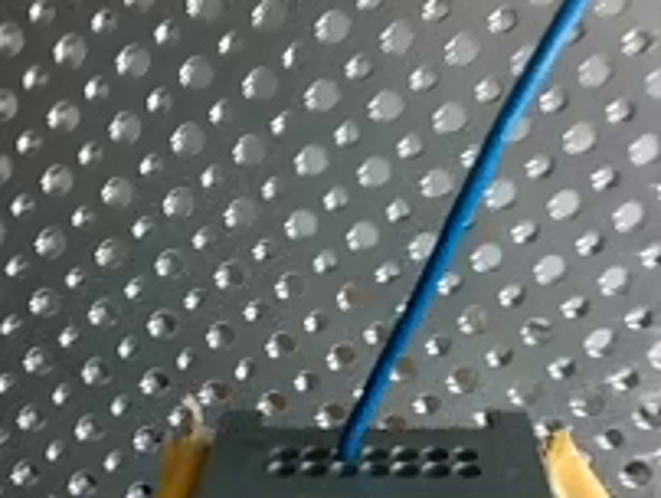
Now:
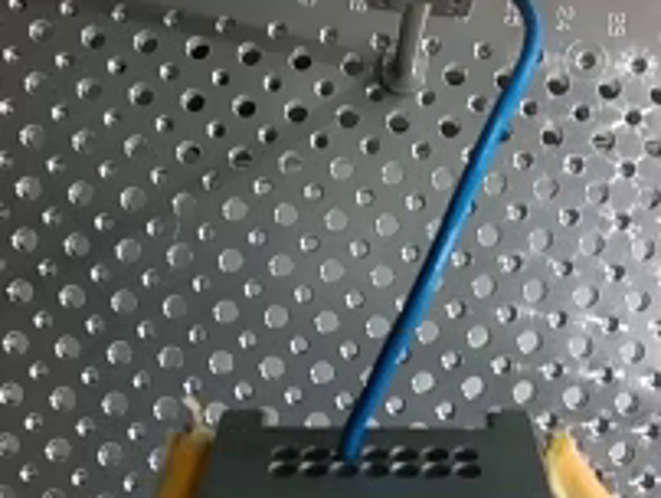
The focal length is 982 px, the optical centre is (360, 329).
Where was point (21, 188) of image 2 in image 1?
out of view
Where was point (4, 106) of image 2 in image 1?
out of view
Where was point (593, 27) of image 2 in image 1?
out of view
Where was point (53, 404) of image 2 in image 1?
[119, 70]
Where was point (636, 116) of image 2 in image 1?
out of view
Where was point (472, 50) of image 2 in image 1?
out of view
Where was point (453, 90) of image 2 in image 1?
out of view
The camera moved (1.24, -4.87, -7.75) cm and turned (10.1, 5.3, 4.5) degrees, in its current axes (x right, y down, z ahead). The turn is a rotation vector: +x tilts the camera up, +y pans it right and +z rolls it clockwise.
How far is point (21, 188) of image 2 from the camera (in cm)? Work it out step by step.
Same point in image 1: out of view, so can't triangulate
Estimated depth ≈ 38.3 cm
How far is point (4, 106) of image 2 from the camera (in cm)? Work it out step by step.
Same point in image 1: out of view, so can't triangulate
Estimated depth ≈ 38.4 cm
